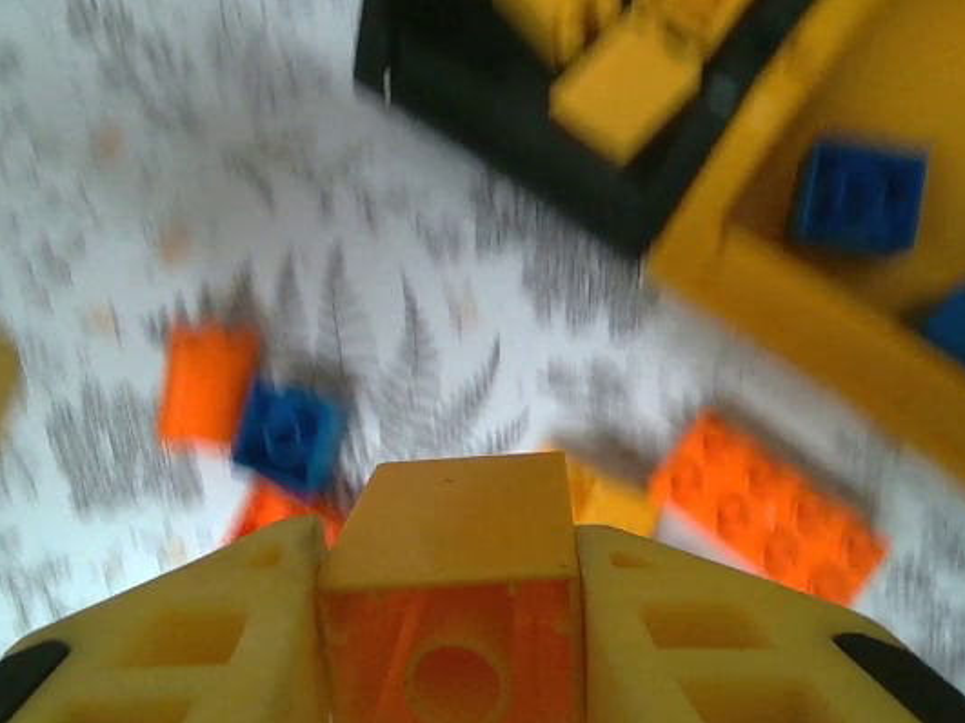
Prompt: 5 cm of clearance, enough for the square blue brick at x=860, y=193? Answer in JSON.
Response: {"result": true}

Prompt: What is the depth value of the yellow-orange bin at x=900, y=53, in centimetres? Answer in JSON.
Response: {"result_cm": 23.8}

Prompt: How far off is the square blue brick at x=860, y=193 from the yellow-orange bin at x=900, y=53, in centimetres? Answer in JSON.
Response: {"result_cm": 6.2}

